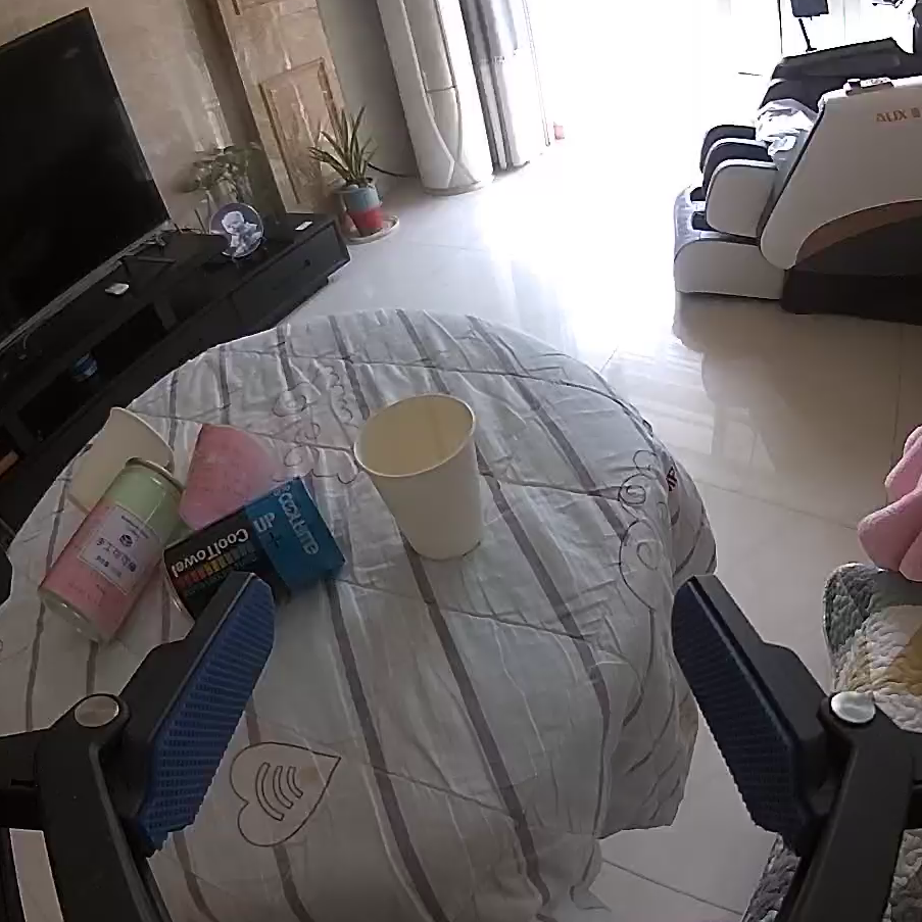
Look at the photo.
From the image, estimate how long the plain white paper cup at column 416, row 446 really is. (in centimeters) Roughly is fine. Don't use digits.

Ten centimetres

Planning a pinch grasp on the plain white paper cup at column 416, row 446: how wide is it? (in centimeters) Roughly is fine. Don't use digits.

Six centimetres

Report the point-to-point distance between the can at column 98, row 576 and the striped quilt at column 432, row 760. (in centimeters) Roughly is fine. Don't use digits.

Twenty-six centimetres

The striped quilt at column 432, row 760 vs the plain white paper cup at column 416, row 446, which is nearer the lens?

The striped quilt

